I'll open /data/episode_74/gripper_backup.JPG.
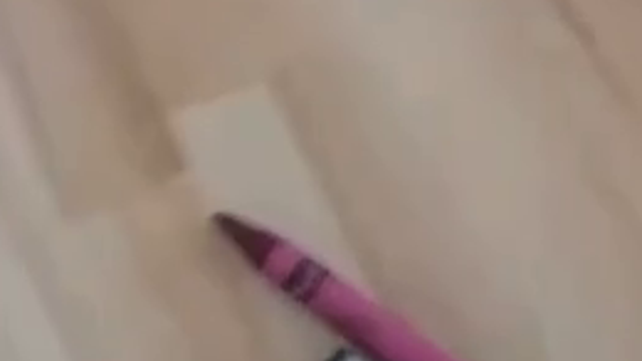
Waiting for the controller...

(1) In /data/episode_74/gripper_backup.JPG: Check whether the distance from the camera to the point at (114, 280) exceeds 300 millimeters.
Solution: no
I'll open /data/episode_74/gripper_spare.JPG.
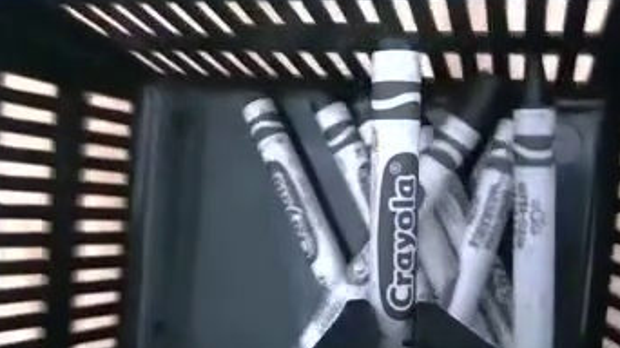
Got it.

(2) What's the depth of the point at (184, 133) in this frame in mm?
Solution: The point at (184, 133) lies at roughly 175 millimeters from the camera.
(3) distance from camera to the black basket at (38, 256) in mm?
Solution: Measured from the camera, the black basket at (38, 256) is 148 millimeters away.
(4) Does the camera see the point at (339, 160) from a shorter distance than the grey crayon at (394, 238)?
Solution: no
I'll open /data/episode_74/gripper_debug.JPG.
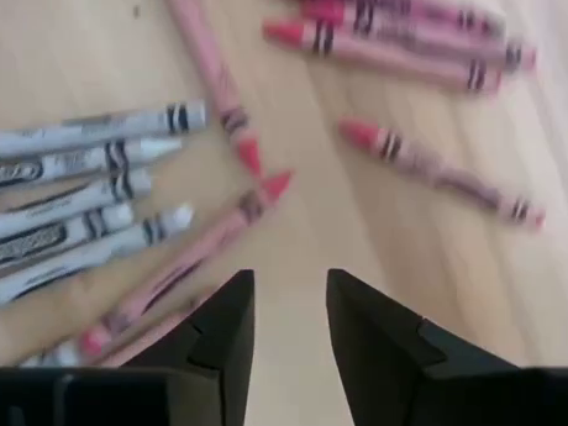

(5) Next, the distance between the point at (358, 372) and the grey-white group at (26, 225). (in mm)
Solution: A string stretched from the point at (358, 372) to the grey-white group at (26, 225) would measure 108 millimeters.
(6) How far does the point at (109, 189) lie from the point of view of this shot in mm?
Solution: The range from the camera to the point at (109, 189) is 128 millimeters.
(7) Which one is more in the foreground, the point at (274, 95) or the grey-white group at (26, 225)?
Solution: Depth-wise, of the point at (274, 95) and the grey-white group at (26, 225), the nearer is the grey-white group at (26, 225).
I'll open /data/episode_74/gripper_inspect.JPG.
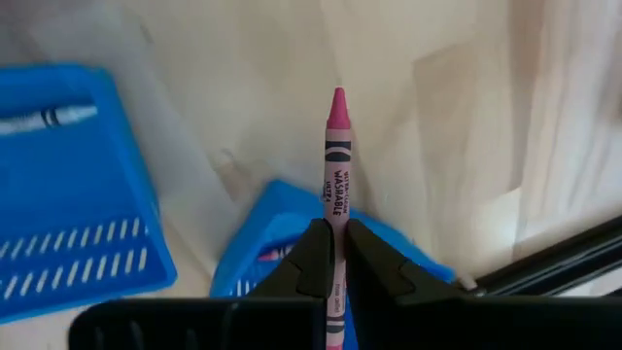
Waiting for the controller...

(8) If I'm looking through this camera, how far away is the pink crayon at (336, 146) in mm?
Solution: Looking through the camera, the pink crayon at (336, 146) is about 99 millimeters away.
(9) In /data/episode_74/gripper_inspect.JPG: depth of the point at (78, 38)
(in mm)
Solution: The camera sees the point at (78, 38) at a depth of 144 millimeters.
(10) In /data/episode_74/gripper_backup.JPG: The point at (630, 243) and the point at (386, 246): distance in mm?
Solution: The direct distance between the point at (630, 243) and the point at (386, 246) works out to 52 millimeters.
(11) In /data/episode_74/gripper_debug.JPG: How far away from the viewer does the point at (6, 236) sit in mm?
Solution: The photo places the point at (6, 236) at a depth of 122 millimeters.
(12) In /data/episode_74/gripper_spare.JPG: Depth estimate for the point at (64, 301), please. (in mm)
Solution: The z-distance from the camera to the point at (64, 301) is 154 millimeters.
